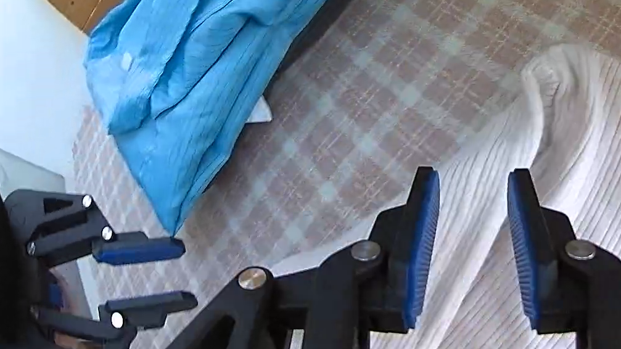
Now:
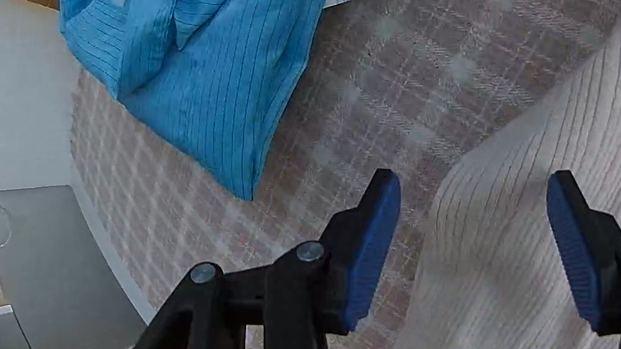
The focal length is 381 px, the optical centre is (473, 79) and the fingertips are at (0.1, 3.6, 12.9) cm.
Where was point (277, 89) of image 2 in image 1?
[205, 170]
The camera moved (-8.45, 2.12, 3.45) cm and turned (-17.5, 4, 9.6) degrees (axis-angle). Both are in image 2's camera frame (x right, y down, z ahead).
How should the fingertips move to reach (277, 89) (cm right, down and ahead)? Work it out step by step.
Same point in image 1: (205, 170)
Lens distortion: too large to triangulate
Depth ≈ 15.2 cm
Right of the camera ≈ -8.6 cm
Down from the camera ≈ 0.4 cm
Offset = (right, down, depth) - fingertips = (-8.6, 0.4, 15.2) - (0.1, 3.6, 12.9) = (-8.7, -3.2, 2.3) cm
Would the fingertips close on that exact spot? no
